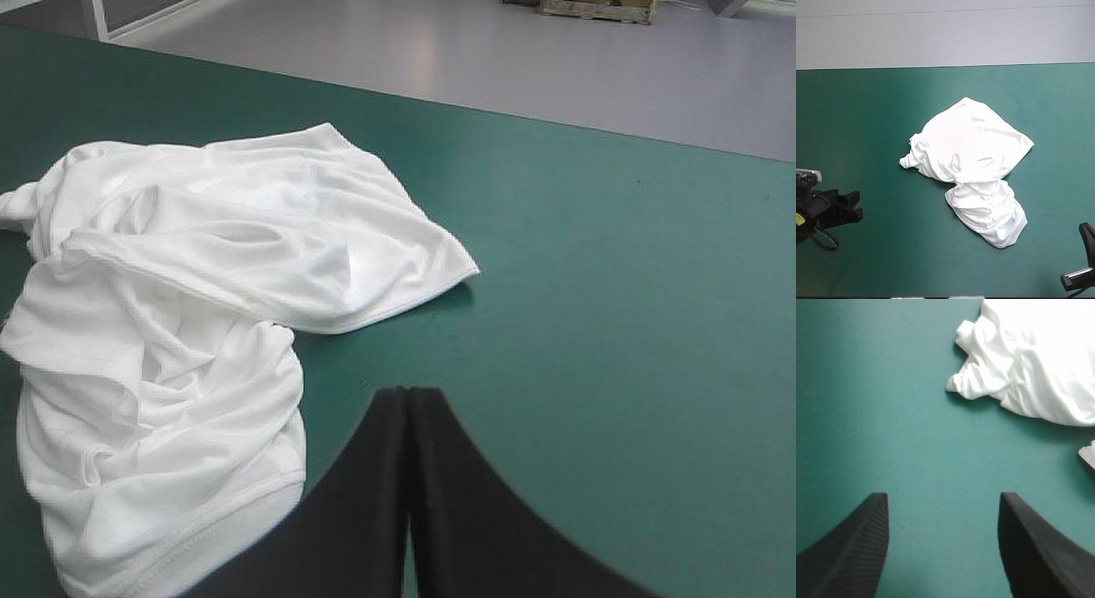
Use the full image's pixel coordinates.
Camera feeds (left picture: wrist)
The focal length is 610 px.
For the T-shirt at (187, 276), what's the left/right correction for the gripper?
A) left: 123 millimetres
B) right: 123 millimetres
A) left: 123 millimetres
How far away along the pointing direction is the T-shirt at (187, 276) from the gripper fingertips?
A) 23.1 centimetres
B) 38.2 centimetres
A) 23.1 centimetres
